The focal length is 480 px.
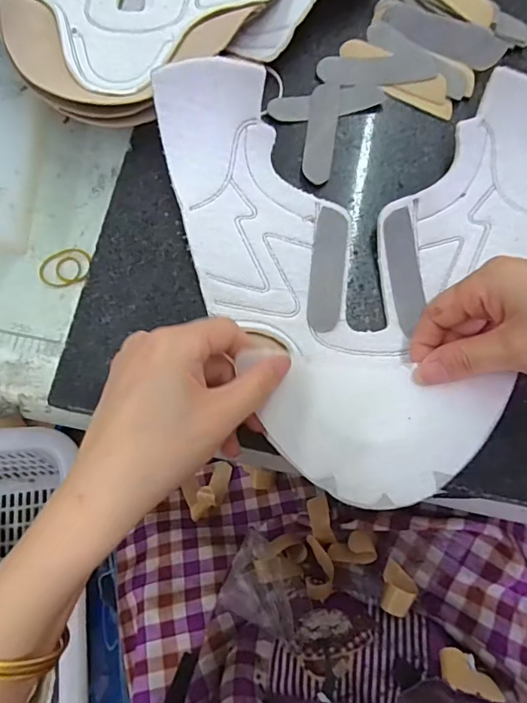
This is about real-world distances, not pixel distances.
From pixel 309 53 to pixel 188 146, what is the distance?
125mm

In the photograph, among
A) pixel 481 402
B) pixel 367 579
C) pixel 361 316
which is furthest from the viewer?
pixel 367 579

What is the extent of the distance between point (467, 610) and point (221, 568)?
0.697 feet

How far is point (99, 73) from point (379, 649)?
1.490ft

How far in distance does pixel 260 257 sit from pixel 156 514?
1.033ft

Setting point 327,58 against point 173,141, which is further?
point 327,58

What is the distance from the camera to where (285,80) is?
344 millimetres

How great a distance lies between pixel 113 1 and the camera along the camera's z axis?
344mm

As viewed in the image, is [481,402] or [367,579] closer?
[481,402]

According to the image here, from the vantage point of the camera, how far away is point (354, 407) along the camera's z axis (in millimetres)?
266

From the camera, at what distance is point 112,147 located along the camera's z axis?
0.357 metres

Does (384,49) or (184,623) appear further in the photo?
(184,623)

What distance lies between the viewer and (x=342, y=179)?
0.327m

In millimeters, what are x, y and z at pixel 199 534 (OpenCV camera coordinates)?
(-64, 181, 480)

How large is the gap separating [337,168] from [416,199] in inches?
2.31

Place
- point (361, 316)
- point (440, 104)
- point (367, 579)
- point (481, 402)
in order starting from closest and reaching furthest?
point (481, 402), point (361, 316), point (440, 104), point (367, 579)

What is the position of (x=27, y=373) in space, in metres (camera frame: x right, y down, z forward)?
(-0.153, 0.014, 0.314)

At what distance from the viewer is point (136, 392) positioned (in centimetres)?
21.1

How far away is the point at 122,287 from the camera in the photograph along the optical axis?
306 mm

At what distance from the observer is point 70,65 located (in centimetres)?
32.5

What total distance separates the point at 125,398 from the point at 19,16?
29.2 cm

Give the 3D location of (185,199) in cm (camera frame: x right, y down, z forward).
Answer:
(-5.0, -9.7, 31.0)

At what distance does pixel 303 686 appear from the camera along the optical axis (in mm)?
357
